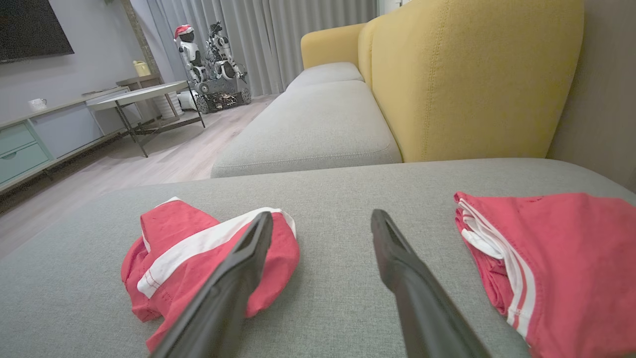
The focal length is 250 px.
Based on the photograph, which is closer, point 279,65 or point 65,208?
point 65,208

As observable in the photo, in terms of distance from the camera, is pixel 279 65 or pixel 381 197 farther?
pixel 279 65

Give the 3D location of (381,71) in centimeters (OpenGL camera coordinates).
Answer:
(27.2, 54.4, -103.8)

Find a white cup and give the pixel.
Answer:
(37, 103)

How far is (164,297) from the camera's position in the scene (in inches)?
9.38

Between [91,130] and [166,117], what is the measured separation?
1.172 meters

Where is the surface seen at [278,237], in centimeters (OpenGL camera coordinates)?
(-4.2, -4.2, -26.5)

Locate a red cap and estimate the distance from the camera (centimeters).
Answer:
(184, 30), 311.6 centimeters

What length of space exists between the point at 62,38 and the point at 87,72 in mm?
356

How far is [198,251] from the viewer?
253 millimetres

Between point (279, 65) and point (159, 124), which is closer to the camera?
point (159, 124)

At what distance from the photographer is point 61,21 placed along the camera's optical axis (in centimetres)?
212.4

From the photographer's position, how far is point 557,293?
19.3cm

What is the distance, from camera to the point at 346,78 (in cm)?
167.5

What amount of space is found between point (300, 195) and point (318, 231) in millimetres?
103

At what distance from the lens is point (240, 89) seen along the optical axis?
3.289 metres

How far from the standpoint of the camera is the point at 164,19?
330.6 cm

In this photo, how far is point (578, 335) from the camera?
0.557 feet

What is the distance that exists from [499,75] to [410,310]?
0.576 m
